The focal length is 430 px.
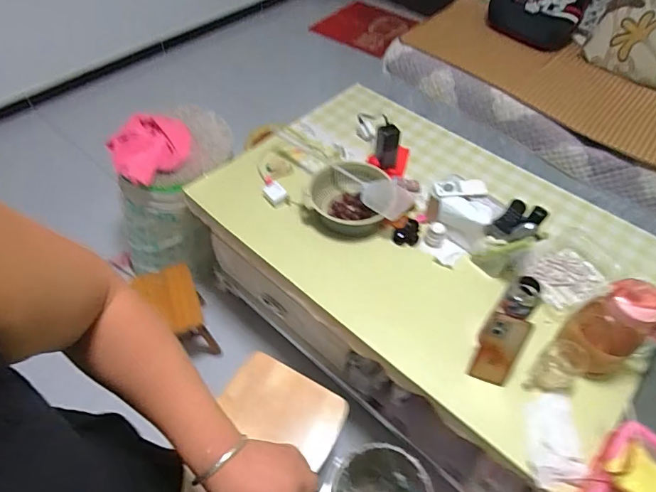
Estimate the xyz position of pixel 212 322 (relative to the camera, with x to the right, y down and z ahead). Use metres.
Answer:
(-0.393, 0.259, 1.471)

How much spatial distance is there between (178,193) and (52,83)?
1.642m

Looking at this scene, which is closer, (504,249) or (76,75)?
(504,249)

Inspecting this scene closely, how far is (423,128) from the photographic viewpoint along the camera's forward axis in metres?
1.371

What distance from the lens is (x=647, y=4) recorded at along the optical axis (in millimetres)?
1836

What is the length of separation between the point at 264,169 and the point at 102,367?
0.894m

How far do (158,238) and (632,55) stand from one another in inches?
80.44

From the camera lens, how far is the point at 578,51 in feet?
6.219

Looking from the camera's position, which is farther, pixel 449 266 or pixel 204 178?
pixel 204 178

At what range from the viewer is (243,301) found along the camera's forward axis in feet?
4.885

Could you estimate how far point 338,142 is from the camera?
1.340 meters

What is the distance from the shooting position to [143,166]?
121.5 cm

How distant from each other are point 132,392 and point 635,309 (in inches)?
32.10

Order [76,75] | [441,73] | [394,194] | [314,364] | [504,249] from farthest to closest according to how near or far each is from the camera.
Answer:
[76,75] → [441,73] → [314,364] → [394,194] → [504,249]

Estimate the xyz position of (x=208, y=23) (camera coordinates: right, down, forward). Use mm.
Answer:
(-678, -1263, 2463)

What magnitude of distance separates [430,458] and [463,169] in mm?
821

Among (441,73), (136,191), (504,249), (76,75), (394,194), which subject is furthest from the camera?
(76,75)

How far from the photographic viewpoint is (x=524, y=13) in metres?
1.939

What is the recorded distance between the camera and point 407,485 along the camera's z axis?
1.005 metres

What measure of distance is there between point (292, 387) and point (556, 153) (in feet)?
4.307

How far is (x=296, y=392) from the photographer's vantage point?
41.80 inches

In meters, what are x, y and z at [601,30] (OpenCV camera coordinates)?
(1.202, -0.945, 1.902)

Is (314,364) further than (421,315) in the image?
Yes
